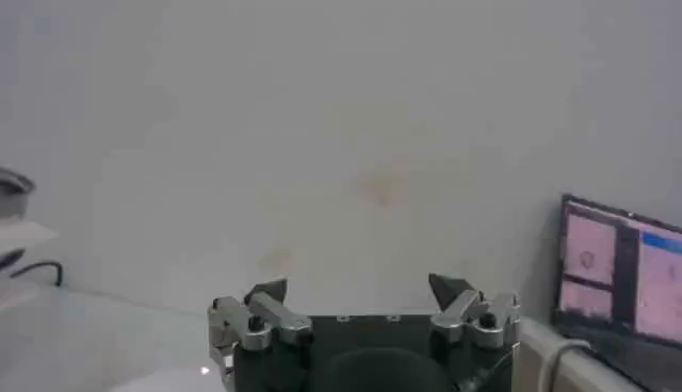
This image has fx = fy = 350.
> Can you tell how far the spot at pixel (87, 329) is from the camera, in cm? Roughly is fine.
51
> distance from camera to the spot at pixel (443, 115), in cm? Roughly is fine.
66
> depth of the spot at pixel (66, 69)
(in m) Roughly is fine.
0.59
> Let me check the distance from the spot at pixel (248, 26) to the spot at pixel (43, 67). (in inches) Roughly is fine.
14
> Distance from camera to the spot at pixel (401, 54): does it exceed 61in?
No.
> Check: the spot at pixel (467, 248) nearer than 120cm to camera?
Yes.
